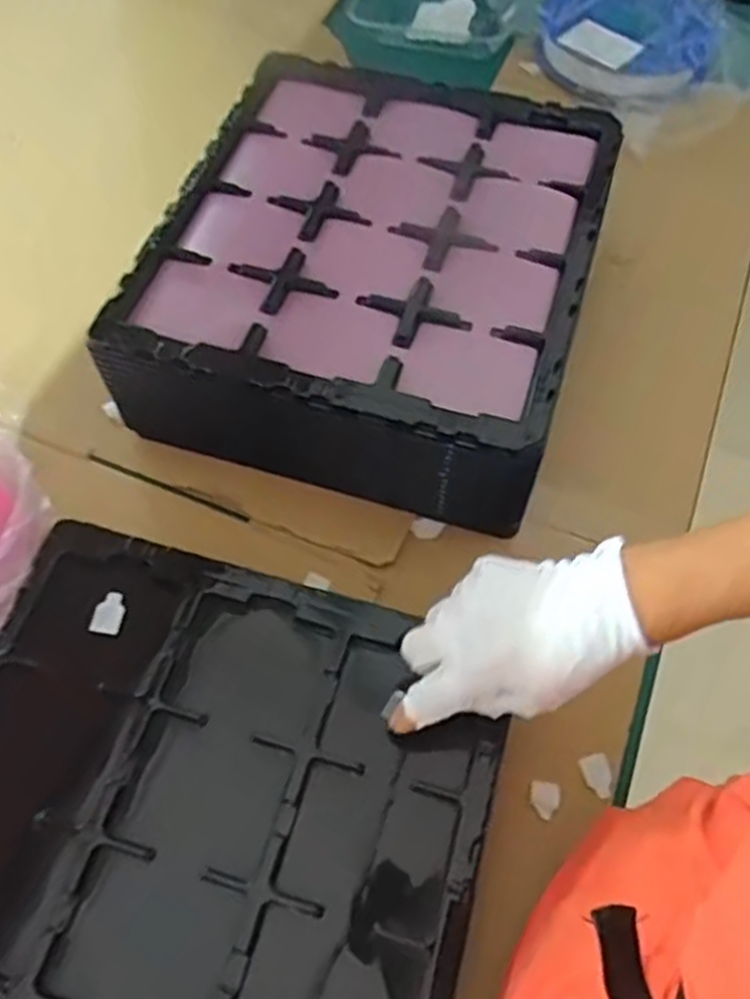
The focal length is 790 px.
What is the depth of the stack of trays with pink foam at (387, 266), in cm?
67.0
